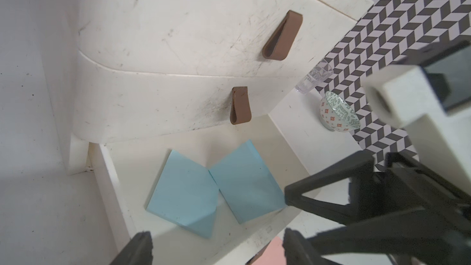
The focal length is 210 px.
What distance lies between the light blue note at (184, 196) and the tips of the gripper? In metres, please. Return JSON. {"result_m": 0.181}
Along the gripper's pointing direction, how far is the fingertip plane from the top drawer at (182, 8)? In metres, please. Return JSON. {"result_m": 0.064}
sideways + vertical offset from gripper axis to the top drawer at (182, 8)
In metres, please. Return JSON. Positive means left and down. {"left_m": 0.014, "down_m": -0.083}
